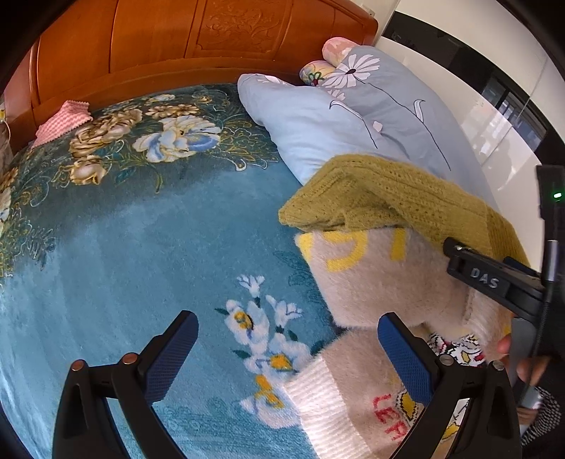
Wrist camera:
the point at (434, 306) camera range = 168 mm.
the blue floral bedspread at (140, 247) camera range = 235 mm.
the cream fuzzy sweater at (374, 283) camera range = 202 mm.
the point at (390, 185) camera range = 180 mm.
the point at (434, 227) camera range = 166 mm.
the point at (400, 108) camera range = 501 mm.
